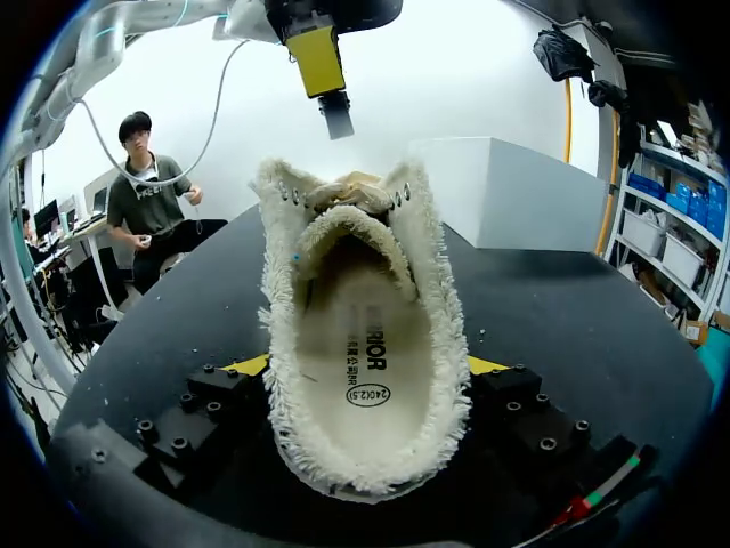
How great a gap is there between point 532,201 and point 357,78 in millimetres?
1379

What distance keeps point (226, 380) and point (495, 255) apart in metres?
0.292

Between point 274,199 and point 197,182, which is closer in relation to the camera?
point 274,199

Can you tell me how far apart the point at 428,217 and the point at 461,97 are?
5.195 ft

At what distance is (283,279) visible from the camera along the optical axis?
92mm

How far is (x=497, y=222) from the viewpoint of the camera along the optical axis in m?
0.267

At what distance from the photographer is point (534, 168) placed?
0.757ft

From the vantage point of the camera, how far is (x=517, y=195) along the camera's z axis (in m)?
0.249

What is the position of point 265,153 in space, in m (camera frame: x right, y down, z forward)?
(-0.656, -0.761, 1.318)

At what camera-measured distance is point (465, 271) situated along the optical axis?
22.8 cm

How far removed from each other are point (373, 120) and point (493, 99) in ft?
2.710

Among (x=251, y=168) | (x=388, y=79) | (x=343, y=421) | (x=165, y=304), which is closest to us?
(x=343, y=421)

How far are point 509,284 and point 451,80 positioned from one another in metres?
1.531

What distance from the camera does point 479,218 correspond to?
0.268m

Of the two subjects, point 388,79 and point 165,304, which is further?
point 388,79

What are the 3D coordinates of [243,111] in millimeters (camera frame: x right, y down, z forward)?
(-804, -1044, 1155)

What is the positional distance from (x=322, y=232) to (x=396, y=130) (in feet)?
4.708

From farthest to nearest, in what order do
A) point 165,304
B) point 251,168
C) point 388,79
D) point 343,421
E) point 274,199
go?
point 251,168, point 388,79, point 165,304, point 274,199, point 343,421

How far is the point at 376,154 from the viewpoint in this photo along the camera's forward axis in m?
1.347

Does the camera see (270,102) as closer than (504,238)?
No

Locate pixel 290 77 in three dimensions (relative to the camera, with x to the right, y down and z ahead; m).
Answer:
(-0.473, -1.200, 1.064)

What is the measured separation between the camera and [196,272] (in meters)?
0.217

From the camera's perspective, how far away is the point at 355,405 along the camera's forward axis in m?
0.084
